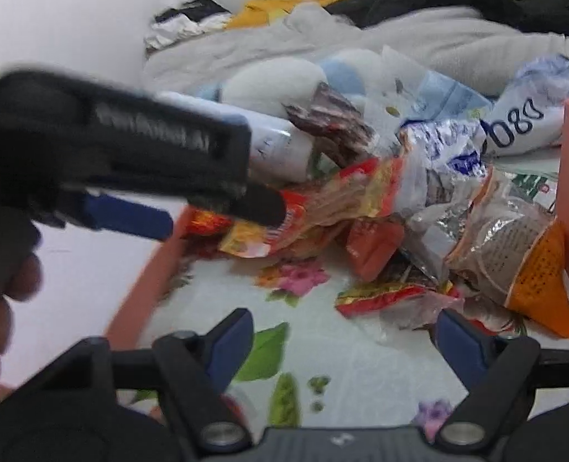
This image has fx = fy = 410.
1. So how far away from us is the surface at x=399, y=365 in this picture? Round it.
23 cm
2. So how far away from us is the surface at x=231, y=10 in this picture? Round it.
199 cm
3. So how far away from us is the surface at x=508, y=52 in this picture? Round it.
52 cm
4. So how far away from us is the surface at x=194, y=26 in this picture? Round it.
177 cm
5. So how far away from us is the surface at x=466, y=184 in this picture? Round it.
29 cm
